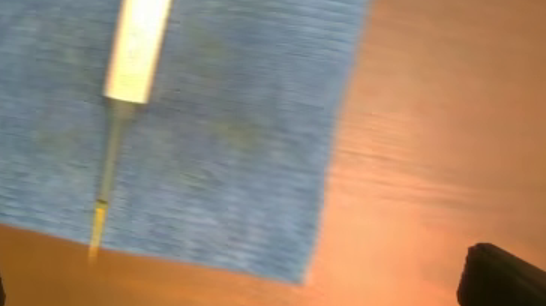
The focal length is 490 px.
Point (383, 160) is 0 inches above the tabletop.
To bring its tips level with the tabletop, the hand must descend 11 inches.
